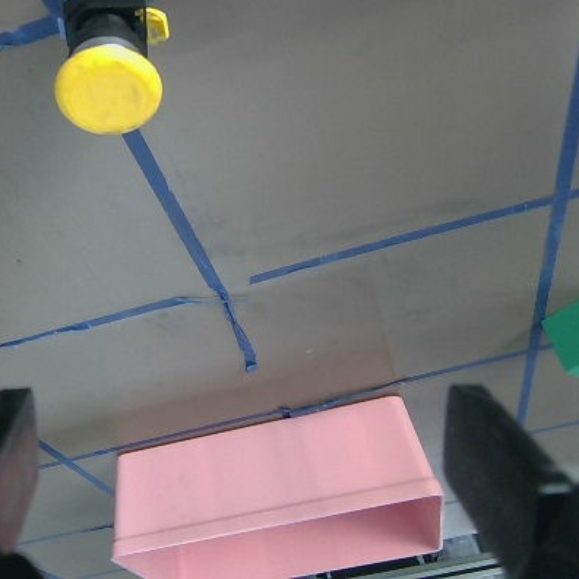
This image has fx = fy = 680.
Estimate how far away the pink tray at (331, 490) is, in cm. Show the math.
Physical span ~ 29.7 cm
Edge pixels: (116, 533), (430, 470)
Span in pixels = sqrt((430 - 116)**2 + (533 - 470)**2) = 320 px
Distance from the camera = focal length * physical span / span in pixels = 680 * 29.7 / 320 = 63.1 cm
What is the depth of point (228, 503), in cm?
64.1
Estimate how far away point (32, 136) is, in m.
0.360
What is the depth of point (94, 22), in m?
0.249
